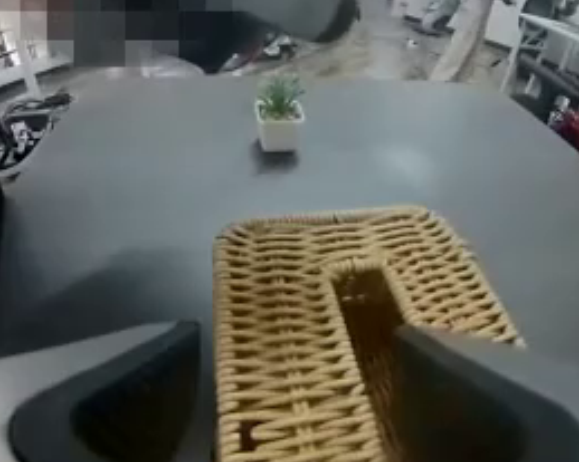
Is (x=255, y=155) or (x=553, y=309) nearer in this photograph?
(x=553, y=309)

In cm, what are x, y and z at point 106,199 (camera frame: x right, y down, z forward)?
(-18.0, -2.6, 30.9)

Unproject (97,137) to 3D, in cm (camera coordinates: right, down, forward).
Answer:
(-24.2, -11.0, 37.8)

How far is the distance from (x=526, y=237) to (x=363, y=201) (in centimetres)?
17.7

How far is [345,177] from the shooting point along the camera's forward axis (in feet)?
1.180

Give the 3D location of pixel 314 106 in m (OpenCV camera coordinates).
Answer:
(0.037, -0.183, 0.472)

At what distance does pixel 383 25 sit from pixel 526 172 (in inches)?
175.13

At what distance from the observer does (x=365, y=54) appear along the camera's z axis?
9.583ft

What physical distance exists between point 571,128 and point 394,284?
1425 millimetres

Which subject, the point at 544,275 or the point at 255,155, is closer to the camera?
the point at 544,275

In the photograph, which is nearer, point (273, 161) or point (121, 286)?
point (121, 286)

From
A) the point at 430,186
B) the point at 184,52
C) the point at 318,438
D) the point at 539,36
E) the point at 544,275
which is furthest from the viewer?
the point at 539,36

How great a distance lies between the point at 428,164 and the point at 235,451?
375 millimetres

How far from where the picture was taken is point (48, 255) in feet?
0.849

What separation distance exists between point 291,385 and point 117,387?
0.060m

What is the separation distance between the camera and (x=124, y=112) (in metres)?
0.421

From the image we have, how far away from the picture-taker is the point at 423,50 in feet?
10.542

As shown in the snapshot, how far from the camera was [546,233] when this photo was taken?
0.317 metres

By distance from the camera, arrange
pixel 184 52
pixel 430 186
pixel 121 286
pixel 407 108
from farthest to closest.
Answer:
pixel 407 108 → pixel 430 186 → pixel 121 286 → pixel 184 52

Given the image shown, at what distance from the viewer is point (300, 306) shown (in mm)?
140

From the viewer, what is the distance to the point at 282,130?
359mm

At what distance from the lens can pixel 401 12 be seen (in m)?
4.151

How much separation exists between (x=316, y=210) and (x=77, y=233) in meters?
0.222
